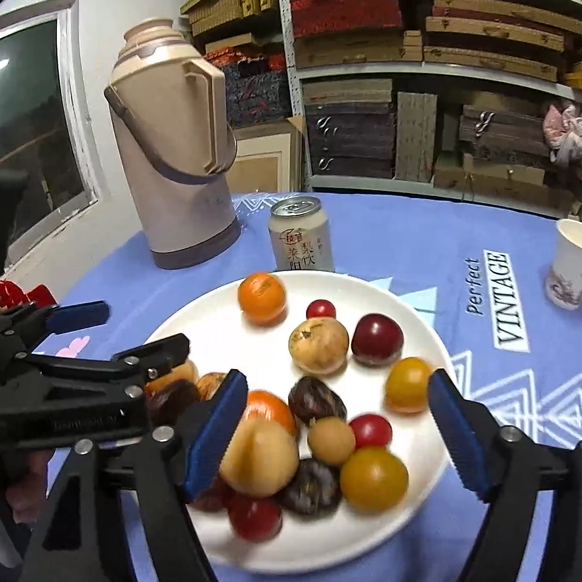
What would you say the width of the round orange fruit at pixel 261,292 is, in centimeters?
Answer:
4.4 centimeters
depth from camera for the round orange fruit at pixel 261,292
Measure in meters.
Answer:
0.259 meters
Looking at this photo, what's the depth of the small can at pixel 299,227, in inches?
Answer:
11.2 inches
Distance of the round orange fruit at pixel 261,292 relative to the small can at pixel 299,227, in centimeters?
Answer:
7.5 centimeters
